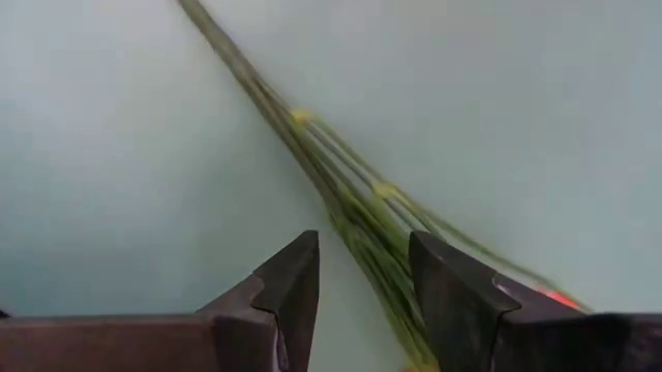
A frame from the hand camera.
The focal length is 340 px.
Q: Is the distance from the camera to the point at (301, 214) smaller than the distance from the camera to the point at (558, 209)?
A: yes
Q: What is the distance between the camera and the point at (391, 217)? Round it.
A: roughly 15 cm
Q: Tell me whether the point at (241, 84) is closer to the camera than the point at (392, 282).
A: yes
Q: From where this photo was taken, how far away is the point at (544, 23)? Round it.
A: roughly 15 cm
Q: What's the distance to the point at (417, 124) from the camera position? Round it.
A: roughly 15 cm
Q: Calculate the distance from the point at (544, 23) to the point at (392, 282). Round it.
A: roughly 14 cm
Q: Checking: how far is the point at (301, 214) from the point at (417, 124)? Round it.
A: roughly 6 cm
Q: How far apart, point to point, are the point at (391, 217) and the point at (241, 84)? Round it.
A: roughly 8 cm
